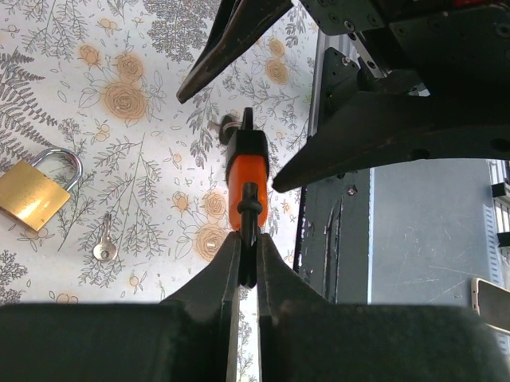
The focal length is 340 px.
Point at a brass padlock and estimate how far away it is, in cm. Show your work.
Location: (24, 192)
Opposite edges: (9, 212), (70, 151)
Apparent size = sqrt((70 - 9)^2 + (212 - 151)^2) = 86 px
Real size: about 7.1 cm
Depth = focal length * real size / apparent size = 340 * 7.1 / 86 = 28.1 cm
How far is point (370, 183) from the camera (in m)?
0.520
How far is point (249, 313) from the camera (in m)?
0.127
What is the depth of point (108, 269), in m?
0.303
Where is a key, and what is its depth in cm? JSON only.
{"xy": [104, 251], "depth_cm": 30.5}
